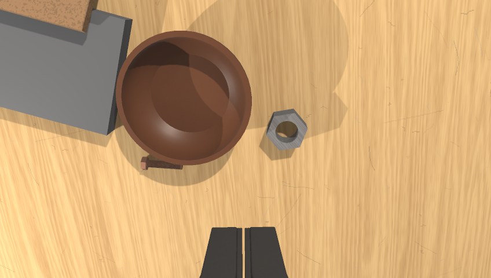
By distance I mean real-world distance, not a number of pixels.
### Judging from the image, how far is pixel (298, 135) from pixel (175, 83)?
9.5cm.

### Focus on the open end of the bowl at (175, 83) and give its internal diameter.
8.3cm.

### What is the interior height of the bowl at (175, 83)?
2.3cm.

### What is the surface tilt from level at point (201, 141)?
44 deg.

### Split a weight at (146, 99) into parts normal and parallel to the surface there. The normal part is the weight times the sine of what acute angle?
53 deg.

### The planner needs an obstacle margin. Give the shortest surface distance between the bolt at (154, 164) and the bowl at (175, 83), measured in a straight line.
1.6cm.

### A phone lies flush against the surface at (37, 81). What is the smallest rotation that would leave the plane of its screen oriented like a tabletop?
0 deg.

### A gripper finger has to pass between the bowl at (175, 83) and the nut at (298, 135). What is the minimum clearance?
1.9cm.

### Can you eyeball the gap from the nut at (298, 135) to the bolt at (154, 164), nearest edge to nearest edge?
6.9cm.

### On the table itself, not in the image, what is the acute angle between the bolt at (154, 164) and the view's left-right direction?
3 deg.

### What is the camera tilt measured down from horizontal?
72 deg.

